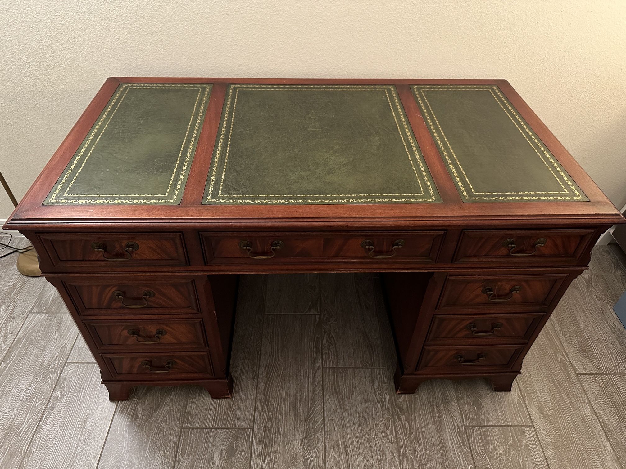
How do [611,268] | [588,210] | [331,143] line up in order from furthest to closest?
1. [611,268]
2. [331,143]
3. [588,210]

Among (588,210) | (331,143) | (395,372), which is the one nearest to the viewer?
(588,210)

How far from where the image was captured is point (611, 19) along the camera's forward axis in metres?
1.42

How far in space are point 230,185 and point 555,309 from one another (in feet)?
5.00

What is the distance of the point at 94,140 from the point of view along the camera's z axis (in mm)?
1188

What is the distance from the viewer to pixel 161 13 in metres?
1.39

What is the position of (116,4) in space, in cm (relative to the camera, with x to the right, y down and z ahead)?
(-62, -72, 137)

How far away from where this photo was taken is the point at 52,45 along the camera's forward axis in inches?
56.8

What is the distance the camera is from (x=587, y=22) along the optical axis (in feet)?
4.68

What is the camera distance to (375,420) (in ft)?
4.80

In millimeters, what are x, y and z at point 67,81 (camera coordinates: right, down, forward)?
(-862, -539, 1526)

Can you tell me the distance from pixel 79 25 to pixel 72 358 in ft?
3.80

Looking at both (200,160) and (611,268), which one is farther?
(611,268)

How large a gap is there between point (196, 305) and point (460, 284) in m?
0.73

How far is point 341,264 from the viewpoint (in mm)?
1108

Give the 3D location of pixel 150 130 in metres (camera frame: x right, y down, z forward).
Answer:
(-0.46, -0.30, 1.23)

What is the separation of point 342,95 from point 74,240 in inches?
35.2

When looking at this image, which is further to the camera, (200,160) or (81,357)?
(81,357)

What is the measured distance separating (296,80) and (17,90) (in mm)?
1003

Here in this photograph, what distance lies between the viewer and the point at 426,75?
1.55 m

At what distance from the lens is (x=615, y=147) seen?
1.78 m

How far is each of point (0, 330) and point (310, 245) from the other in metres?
1.40

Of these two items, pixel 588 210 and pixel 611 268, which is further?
pixel 611 268
